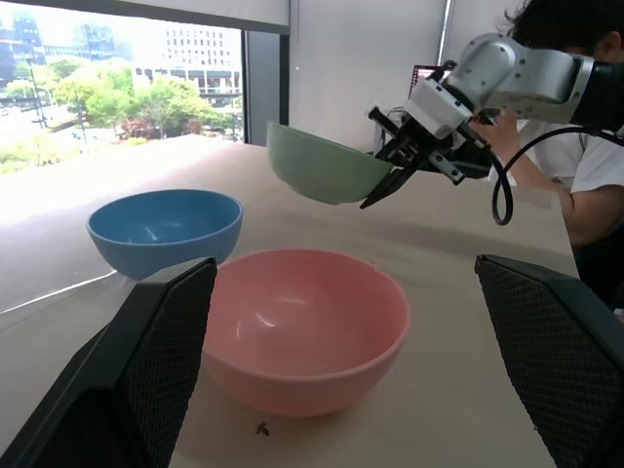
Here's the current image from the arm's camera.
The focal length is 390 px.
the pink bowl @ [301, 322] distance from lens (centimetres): 30.1
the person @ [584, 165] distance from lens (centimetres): 80.8
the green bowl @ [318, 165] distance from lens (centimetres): 36.5
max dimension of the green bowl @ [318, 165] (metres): 0.115
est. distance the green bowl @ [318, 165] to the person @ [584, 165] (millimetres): 729
